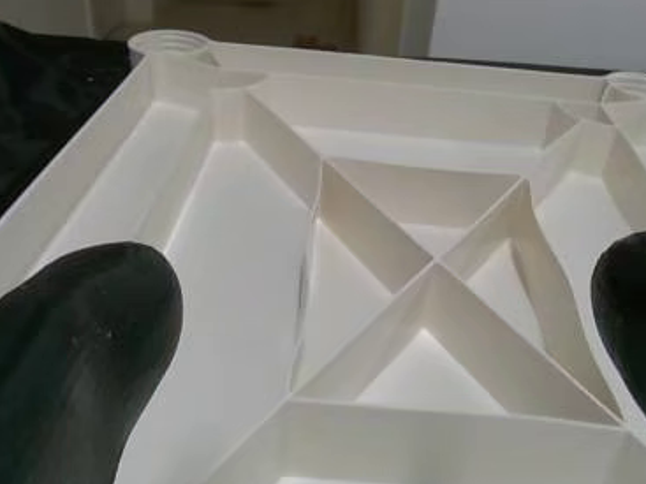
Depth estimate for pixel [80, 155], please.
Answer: about 34.6 centimeters
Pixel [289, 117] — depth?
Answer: about 43.9 centimeters
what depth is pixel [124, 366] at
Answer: about 8.2 centimeters
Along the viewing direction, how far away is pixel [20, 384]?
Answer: about 6.4 centimeters
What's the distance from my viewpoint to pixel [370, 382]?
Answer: about 25.7 centimeters
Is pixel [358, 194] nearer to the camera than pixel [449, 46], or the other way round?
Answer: pixel [358, 194]
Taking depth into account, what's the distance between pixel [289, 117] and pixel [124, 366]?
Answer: about 36.8 centimeters
